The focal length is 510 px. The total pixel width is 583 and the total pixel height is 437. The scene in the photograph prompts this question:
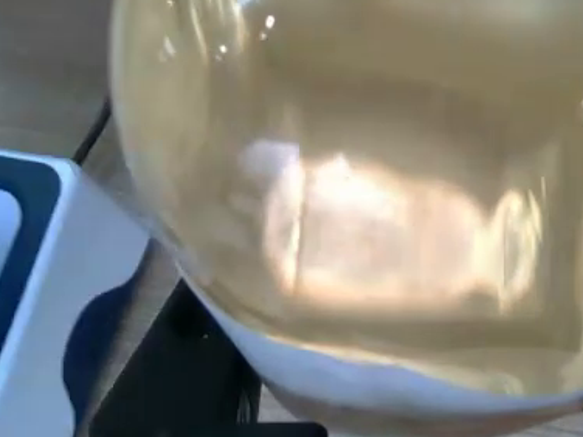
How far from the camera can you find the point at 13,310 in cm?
18.5

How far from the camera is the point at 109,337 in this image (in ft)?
0.73

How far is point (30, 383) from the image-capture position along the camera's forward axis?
0.615ft

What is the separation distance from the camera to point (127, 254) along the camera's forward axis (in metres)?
0.23

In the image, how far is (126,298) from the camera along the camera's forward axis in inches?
9.04

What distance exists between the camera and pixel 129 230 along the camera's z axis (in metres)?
0.23

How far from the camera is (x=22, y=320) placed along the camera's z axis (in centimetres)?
18.3
